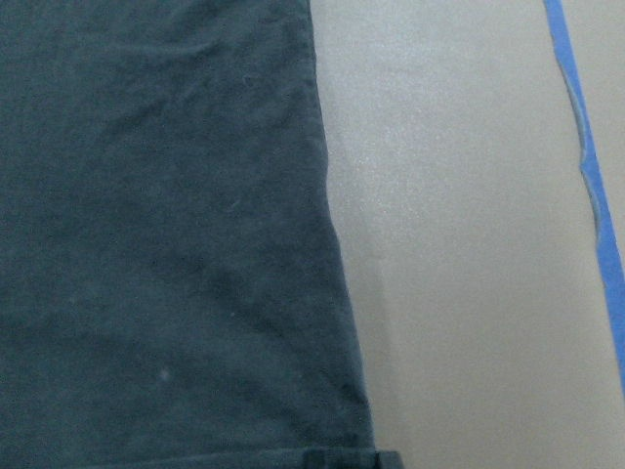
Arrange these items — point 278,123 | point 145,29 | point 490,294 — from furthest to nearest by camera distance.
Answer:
1. point 145,29
2. point 278,123
3. point 490,294

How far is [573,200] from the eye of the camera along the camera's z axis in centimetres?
20.0

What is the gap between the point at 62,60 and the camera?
0.725ft

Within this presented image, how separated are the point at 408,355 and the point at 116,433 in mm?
110

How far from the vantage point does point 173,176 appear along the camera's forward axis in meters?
0.197

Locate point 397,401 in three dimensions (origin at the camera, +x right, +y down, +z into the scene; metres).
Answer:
(0.031, 0.062, 0.167)

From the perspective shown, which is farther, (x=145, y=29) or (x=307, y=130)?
(x=145, y=29)

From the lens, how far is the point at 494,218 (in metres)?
0.196

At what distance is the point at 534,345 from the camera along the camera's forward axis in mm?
176

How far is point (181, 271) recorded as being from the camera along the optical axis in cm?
18.1

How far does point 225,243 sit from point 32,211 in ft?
0.275

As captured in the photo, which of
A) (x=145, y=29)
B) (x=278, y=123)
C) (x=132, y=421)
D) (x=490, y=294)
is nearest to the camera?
(x=132, y=421)

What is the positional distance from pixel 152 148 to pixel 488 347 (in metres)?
0.165

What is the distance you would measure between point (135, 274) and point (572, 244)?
0.182 meters

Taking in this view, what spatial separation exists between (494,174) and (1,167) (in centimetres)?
21.9

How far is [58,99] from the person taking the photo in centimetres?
21.2

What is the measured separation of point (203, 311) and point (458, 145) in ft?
0.444

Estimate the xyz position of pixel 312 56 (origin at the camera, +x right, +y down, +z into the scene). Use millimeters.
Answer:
(-1, -86, 221)

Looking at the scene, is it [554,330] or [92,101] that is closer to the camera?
[554,330]

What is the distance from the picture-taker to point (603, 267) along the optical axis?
189 millimetres

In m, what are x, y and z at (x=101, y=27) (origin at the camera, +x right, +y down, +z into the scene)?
(-0.108, -0.104, 0.229)

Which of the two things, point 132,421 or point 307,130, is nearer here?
point 132,421

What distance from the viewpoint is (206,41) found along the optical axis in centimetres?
22.5
